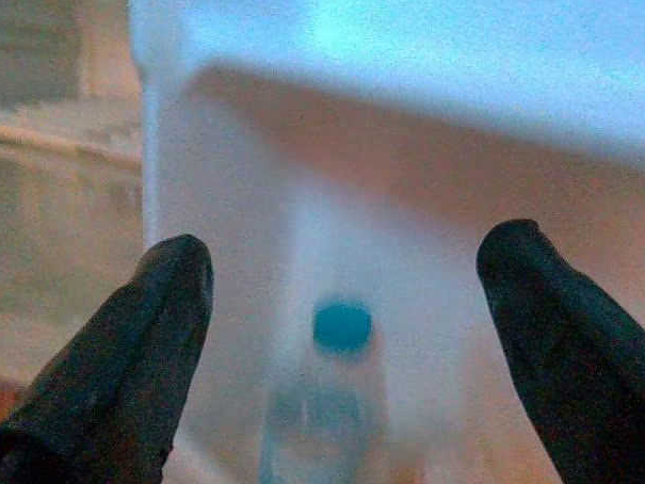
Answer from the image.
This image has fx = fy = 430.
Distance between point (325, 425) and point (141, 383) please
a) 0.178 m b) 0.077 m c) 0.117 m
a
Distance between point (45, 378) and point (204, 102) please
a) 0.262 m b) 0.135 m
b
Distance between point (385, 452) and point (140, 451) please
a) 0.357 m b) 0.183 m c) 0.697 m d) 0.094 m
b
